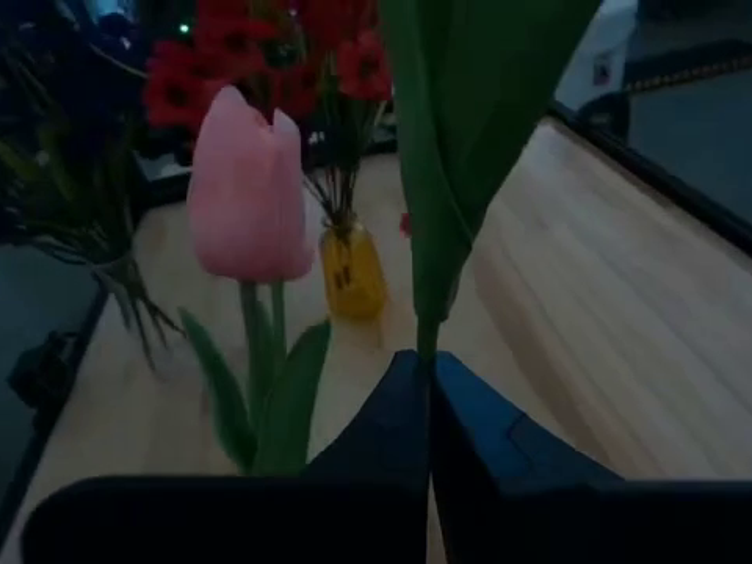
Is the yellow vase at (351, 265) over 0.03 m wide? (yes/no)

yes

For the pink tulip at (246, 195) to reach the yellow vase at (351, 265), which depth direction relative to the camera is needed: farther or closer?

farther

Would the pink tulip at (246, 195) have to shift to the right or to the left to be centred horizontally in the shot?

right

